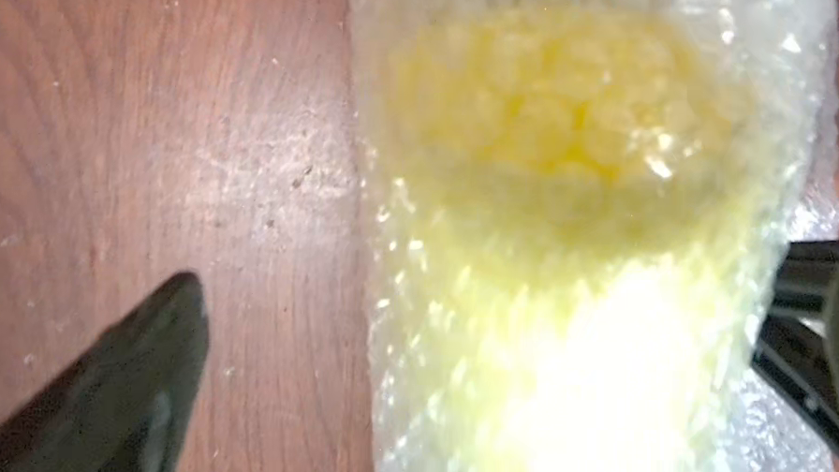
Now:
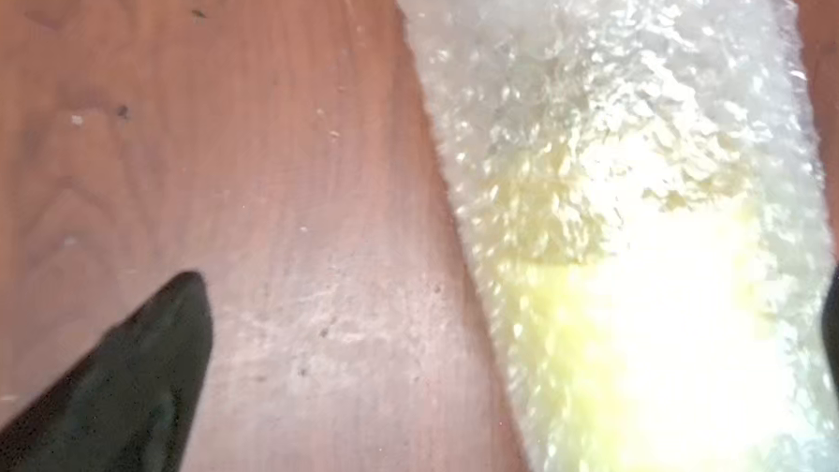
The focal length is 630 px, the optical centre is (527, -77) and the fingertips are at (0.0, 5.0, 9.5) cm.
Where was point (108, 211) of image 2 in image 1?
[24, 8]
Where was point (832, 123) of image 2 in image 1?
out of view
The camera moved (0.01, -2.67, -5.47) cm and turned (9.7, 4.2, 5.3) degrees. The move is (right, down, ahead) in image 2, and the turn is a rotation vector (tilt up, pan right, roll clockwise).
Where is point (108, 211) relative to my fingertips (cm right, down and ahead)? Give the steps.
Same point in image 1: (24, 8)
Lens distortion: small
Corrected for the turn = (24, 8) rotated by (-9.7, -4.2, -5.3) degrees = (-67, 185)
Disparity in x = -67 - 108 = -175 px
Pixels from centre = -67 - 527 = -594 px
Depth = (focal length · move right - pixels from centre · move ahead) / disparity = (630 · 0.01 - (-594) · (-5.47)) / (-175) = (6.3 - 3249.18) / (-175) = -3242.88 / (-175) = 18.5 cm
Right of the camera ≈ -12.3 cm
Down from the camera ≈ 7.9 cm
From the fingertips = (right, down, depth) - fingertips = (-12.3, 7.9, 18.5) - (0.0, 5.0, 9.5) = (-12.3, 2.9, 9.0) cm
Between the fingers? no
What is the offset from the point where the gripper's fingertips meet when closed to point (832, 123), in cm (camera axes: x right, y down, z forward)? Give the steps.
Same point in image 1: out of view, so can't triangulate
Depth by eye ≈ 28.5 cm
Right of the camera ≈ 13.9 cm
Down from the camera ≈ 8.5 cm
From the fingertips = (right, down, depth) - fingertips = (13.9, 8.5, 28.5) - (0.0, 5.0, 9.5) = (13.9, 3.5, 19.0) cm
Between the fingers? no
